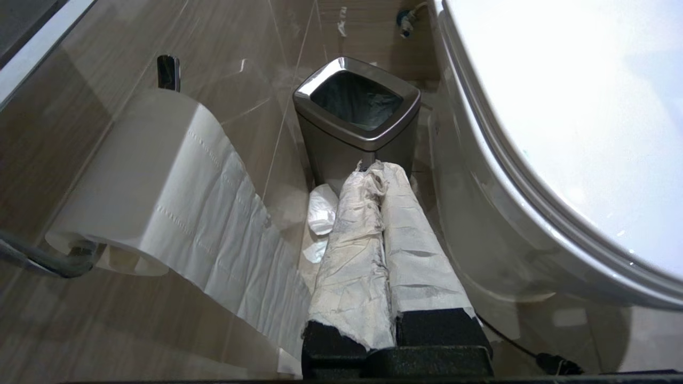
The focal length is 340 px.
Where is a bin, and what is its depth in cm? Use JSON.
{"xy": [356, 104], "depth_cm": 77.8}
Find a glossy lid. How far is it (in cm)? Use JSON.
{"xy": [574, 60], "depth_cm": 43.2}
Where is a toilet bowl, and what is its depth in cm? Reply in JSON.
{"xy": [556, 119], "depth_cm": 38.9}
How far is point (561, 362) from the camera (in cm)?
57.8
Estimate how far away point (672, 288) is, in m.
0.302
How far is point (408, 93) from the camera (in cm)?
67.2
